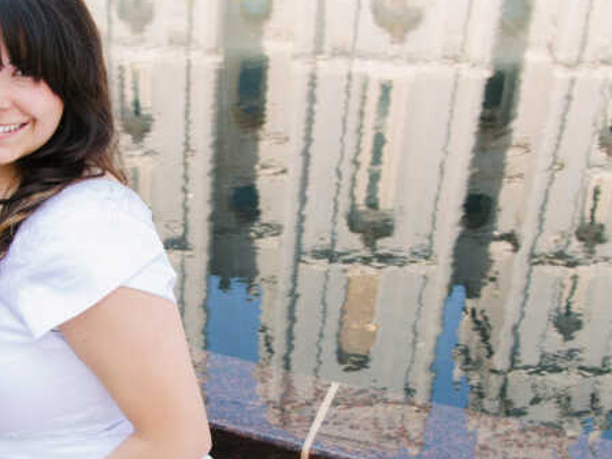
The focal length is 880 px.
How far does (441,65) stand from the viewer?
2198 cm

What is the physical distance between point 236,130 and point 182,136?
2.09 m

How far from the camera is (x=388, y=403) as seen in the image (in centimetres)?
324

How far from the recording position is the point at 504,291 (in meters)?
8.09

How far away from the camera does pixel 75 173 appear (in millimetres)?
1949

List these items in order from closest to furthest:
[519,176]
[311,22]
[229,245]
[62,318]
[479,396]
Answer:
[62,318]
[479,396]
[229,245]
[519,176]
[311,22]

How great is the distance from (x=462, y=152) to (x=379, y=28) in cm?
1305

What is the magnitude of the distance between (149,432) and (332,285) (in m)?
10.5

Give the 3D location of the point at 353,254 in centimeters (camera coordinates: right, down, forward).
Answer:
(121, 65, 2325)

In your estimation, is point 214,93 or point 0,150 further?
point 214,93

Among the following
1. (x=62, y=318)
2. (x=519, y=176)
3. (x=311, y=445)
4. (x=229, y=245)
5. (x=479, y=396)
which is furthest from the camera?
(x=519, y=176)

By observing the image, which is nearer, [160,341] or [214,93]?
[160,341]

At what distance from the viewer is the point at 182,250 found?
8.01 meters

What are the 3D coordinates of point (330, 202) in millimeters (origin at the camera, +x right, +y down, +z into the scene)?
(344, -394, 13206)

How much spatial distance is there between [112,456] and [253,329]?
16.1 ft

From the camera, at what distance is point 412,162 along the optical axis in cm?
1465

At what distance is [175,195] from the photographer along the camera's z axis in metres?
9.19

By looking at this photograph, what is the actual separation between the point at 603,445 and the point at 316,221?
9640 mm

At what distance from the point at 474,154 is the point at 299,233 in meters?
4.43

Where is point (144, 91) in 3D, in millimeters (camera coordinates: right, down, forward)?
(-3048, -2609, 16629)

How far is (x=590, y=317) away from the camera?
7799mm

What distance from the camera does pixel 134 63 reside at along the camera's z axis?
25530 millimetres
